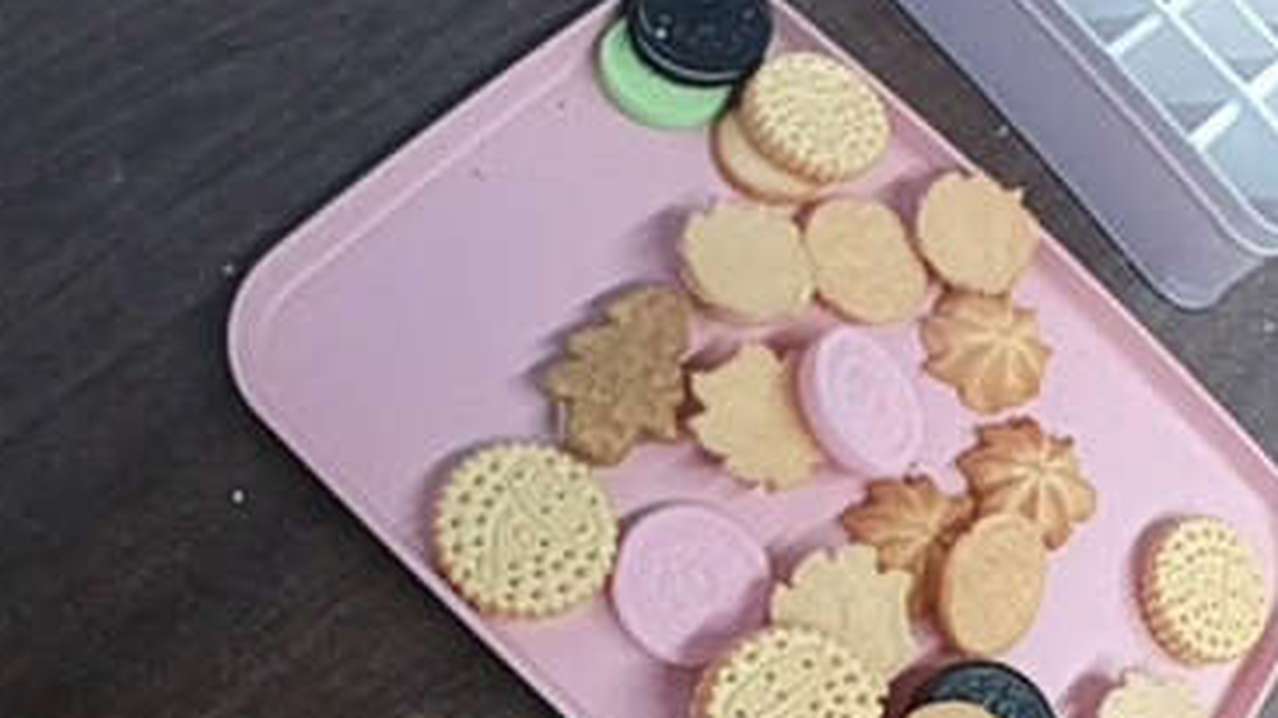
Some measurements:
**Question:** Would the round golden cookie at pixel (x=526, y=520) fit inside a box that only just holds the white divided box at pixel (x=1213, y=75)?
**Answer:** yes

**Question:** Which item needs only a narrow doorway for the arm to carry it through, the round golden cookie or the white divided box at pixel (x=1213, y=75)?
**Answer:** the round golden cookie

